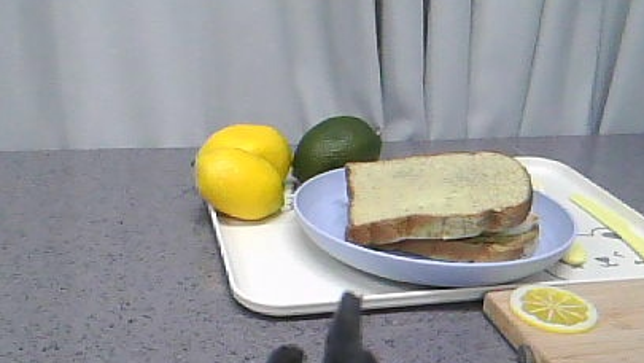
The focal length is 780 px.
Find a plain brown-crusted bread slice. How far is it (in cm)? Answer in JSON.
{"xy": [458, 195], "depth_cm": 58.8}
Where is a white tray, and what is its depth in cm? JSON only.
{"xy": [282, 274], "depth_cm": 58.1}
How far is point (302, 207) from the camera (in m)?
0.624
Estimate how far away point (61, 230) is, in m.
0.633
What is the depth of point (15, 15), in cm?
73.2
